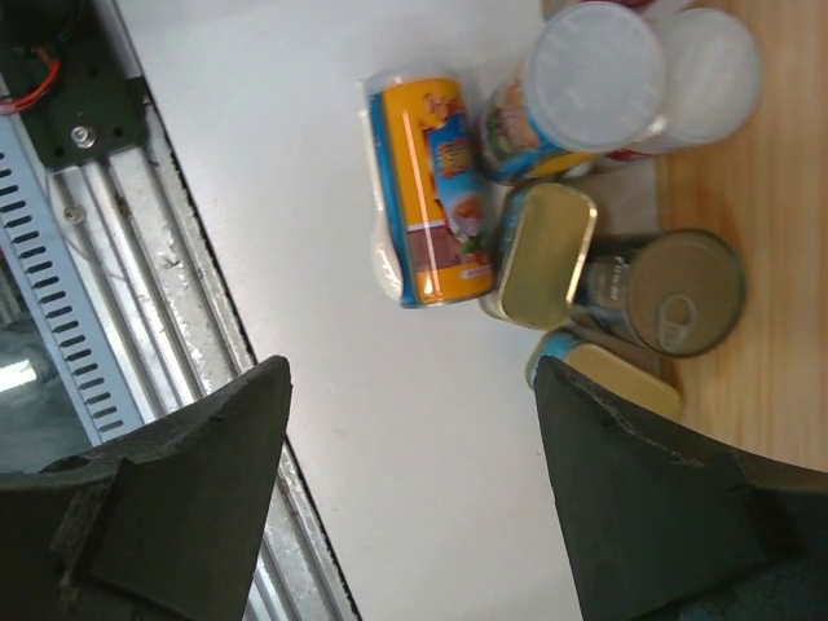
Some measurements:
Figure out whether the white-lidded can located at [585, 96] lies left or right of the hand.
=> Right.
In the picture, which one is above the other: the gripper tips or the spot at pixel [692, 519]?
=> The gripper tips.
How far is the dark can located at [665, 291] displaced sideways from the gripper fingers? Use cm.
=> Right: 14.3 centimeters.
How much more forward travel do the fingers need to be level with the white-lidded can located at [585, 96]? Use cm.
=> About 14.1 centimeters.
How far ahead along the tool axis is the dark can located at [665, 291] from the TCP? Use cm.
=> About 10.5 centimeters.
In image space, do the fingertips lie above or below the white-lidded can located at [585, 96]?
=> Below.
